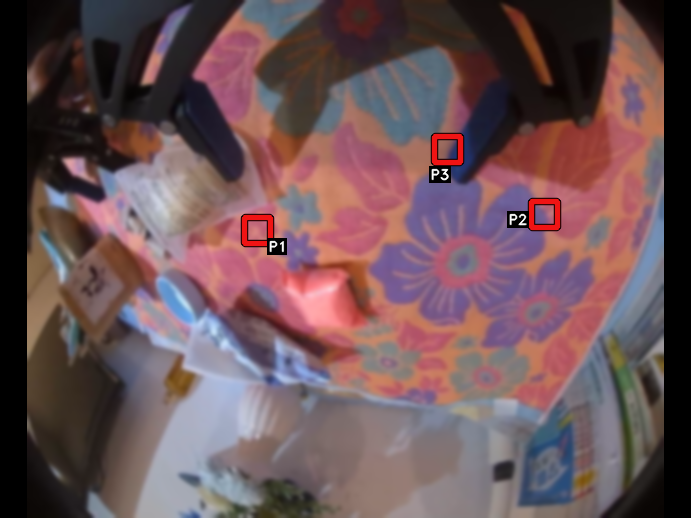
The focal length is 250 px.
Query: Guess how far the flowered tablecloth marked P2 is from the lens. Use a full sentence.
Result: The camera sees the flowered tablecloth marked P2 at a depth of 108 mm.
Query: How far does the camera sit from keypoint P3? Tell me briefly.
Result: Keypoint P3 appears at a camera distance of 104 mm.
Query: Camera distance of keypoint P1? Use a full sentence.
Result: From where the picture was taken, keypoint P1 is about 159 mm away.
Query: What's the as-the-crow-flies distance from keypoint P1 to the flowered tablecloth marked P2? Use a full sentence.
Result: A straight line from keypoint P1 to the flowered tablecloth marked P2 would be 184 mm long.
